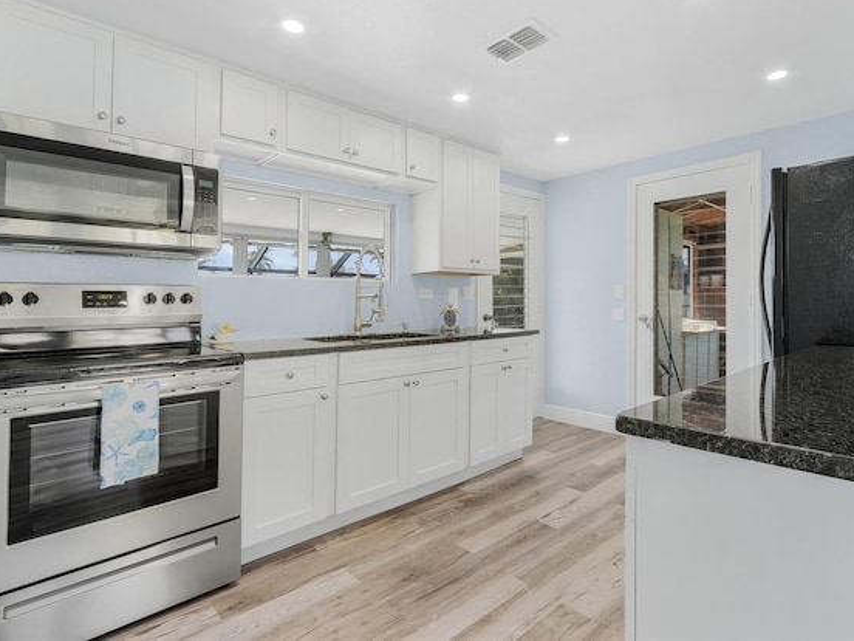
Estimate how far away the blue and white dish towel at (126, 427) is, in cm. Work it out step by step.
Opposite edges: (130, 381), (130, 481)
True span ≈ 35.9 cm
Span in pixels = 481 - 381 = 100 px
Focal length ≈ 470 px
Distance = focal length × true span / span in pixels = 470 × 35.9 / 100 = 168.7 cm
